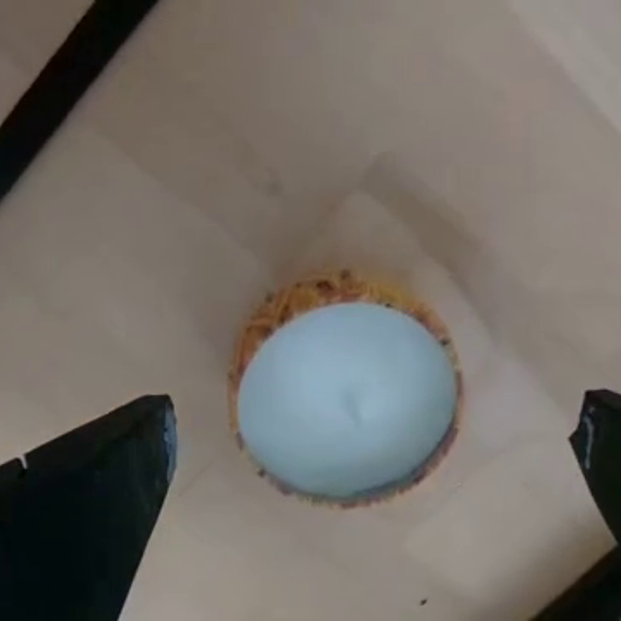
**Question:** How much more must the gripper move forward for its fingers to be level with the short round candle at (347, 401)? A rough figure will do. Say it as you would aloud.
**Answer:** One inch

